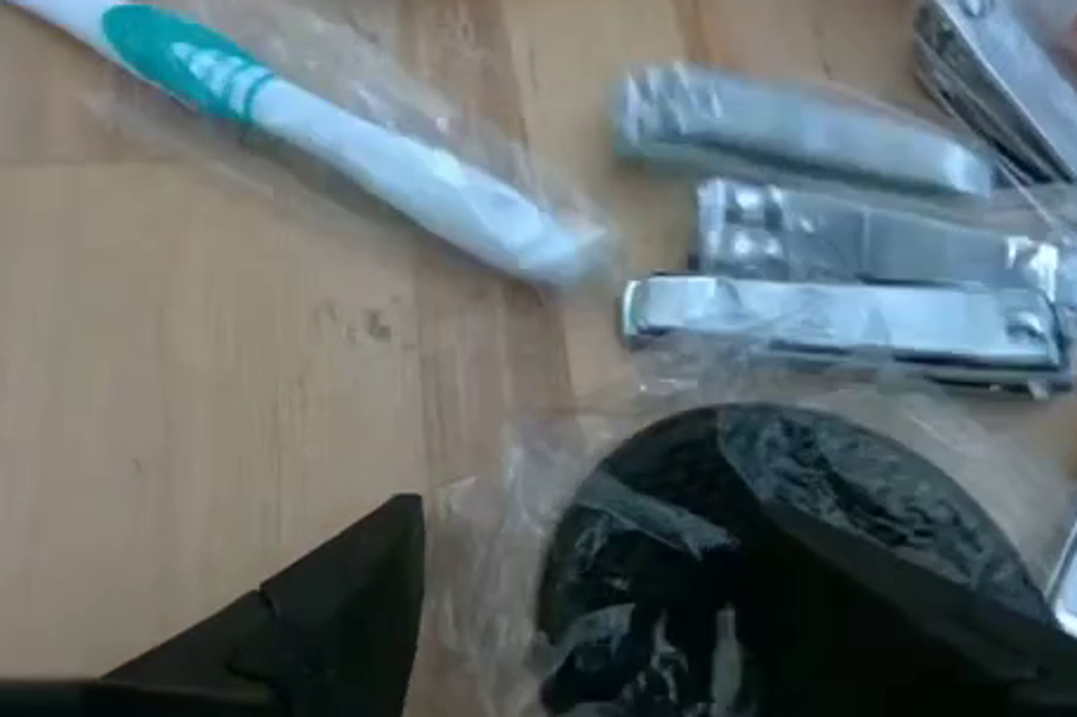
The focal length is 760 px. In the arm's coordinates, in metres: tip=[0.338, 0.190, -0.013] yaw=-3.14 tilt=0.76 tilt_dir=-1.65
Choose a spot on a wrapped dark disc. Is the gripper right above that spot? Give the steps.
Wrapped dark disc: at (661, 586)
Where the gripper would land: (577, 524)
Gap right in the picture ≈ 0.007 m
Gap up in the picture ≈ -0.011 m
Picture right, in the arm's axes = (cos(yaw), sin(yaw)) = (cos(-3.14), sin(-3.14)) = (-1.000, -0.002)
Picture up, in the arm's axes = (-sin(yaw), cos(yaw)) = (0.002, -1.000)
Move = gap right × picture right + gap up × picture up = 0.007 × (-1.000, -0.002) + (-0.011) × (0.002, -1.000) = (-0.007, 0.011) m
Target = tip + move = (0.338, 0.190) + (-0.007, 0.011) = (0.331, 0.201) m
Length of the move = √((-0.007)² + 0.011²) = 0.013 m
Lined up (within 0.02 m)? 0.013 < 0.02, so yes
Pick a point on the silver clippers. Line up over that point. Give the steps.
Silver clippers: at (842, 265)
Where the gripper would land: (577, 524)
Gap right in the picture ≈ 0.042 m
Gap up in the picture ≈ 0.039 m
Picture right, in the arm's axes = (cos(yaw), sin(yaw)) = (cos(-3.14), sin(-3.14)) = (-1.000, -0.002)
Picture up, in the arm's axes = (-sin(yaw), cos(yaw)) = (0.002, -1.000)
Move = gap right × picture right + gap up × picture up = 0.042 × (-1.000, -0.002) + 0.039 × (0.002, -1.000) = (-0.042, -0.039) m
Target = tip + move = (0.338, 0.190) + (-0.042, -0.039) = (0.296, 0.151) m
Length of the move = √((-0.042)² + (-0.039)²) = 0.057 m
Lined up to begin with (within 0.02 m)? 0.057 ≥ 0.02, so no
